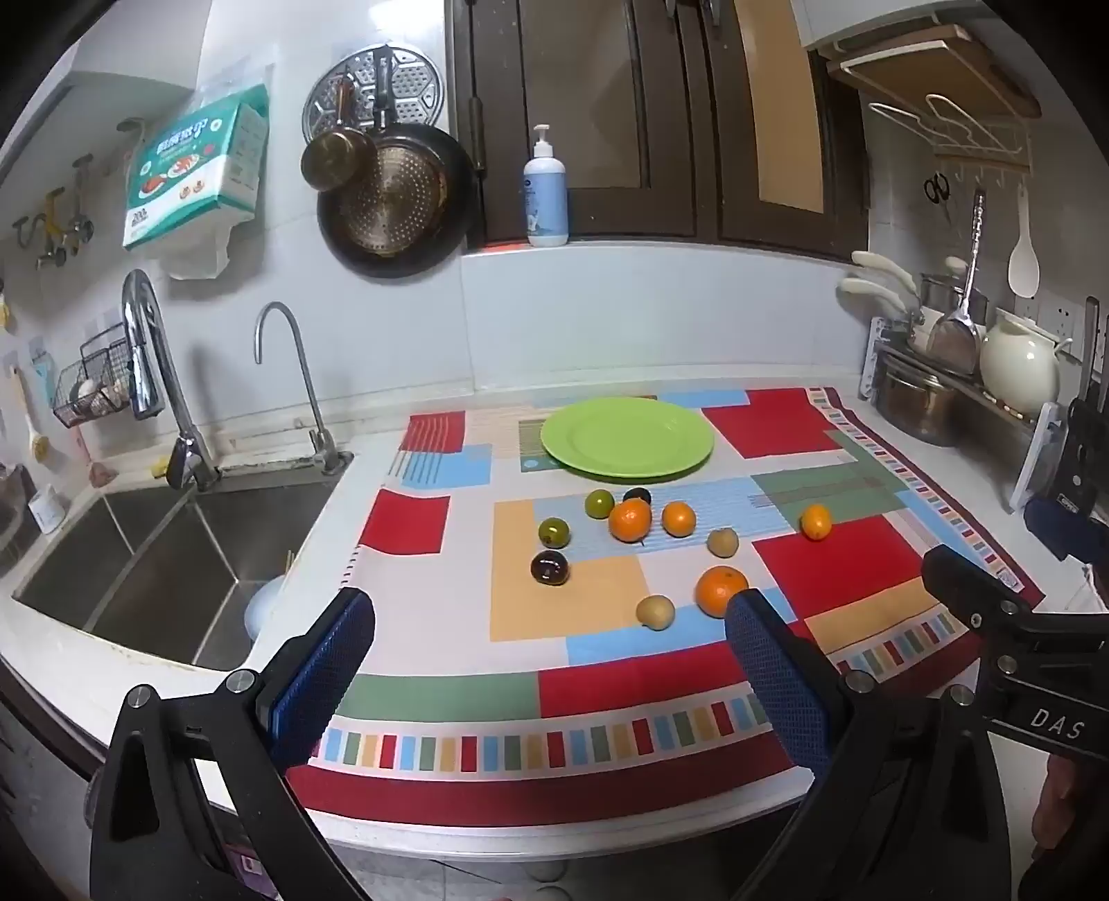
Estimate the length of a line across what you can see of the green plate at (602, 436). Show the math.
Physical span ≈ 21.6 cm
Opposite edges: (540, 438), (713, 438)
Apparent span = 713 - 540 = 173 px
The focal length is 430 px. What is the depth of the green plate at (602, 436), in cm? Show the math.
Depth = focal length * physical span / apparent span = 430 * 21.6 / 173 = 53.7 cm
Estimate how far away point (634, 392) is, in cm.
63.1
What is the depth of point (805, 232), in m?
0.574
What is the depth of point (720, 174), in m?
0.528
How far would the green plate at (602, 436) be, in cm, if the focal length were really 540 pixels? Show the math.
Depth = focal length * physical span / apparent span = 540 * 21.6 / 173 = 67.4 cm
